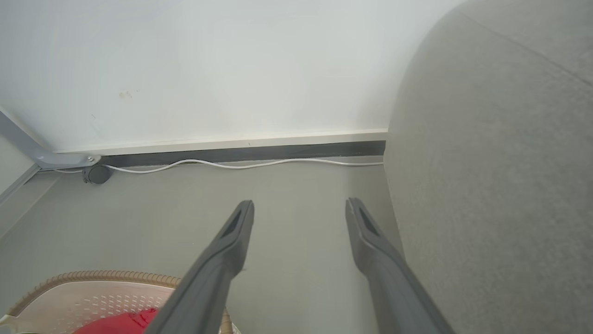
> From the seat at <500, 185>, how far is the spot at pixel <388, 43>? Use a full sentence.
Going straight from the seat at <500, 185> to the spot at pixel <388, 43> covers 372 mm.
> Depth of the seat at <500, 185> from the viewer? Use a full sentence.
The camera sees the seat at <500, 185> at a depth of 130 mm.
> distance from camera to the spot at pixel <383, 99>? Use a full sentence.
The image puts the spot at pixel <383, 99> at a depth of 484 mm.
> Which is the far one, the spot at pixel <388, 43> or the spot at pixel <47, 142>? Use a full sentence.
Between the spot at pixel <388, 43> and the spot at pixel <47, 142>, the object deeper in the scene is the spot at pixel <47, 142>.
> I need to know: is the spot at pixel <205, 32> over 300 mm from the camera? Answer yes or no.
yes
